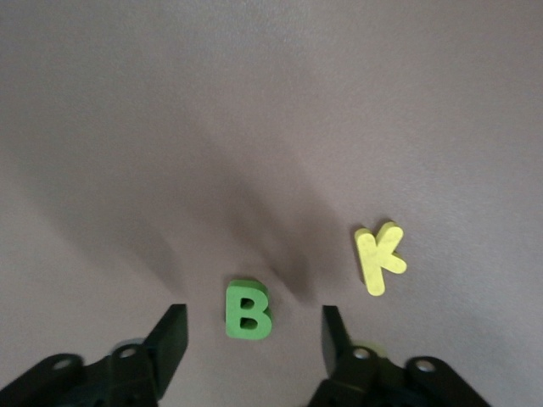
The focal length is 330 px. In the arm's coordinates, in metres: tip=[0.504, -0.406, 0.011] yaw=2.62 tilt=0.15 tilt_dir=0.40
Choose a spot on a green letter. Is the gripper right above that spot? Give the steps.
Green letter: pixel (248, 311)
Going straight down, the gripper lands at: (256, 320)
Error right in the picture ≈ -0.004 m
Error up in the picture ≈ 0.006 m
Picture right, in the arm's axes = (cos(yaw), sin(yaw)) = (cos(2.62), sin(2.62)) = (-0.867, 0.498)
Picture up, in the arm's axes = (-sin(yaw), cos(yaw)) = (-0.498, -0.867)
Move = error right × picture right + error up × picture up = -0.004 × (-0.867, 0.498) + 0.006 × (-0.498, -0.867) = (0.000, -0.007) m
Goal = tip + move = (0.504, -0.406) + (0.000, -0.007) = (0.504, -0.413) m
Length of the move = √(0.000² + (-0.007)²) = 0.007 m
Lined up (within 0.02 m)? 0.007 < 0.02, so yes
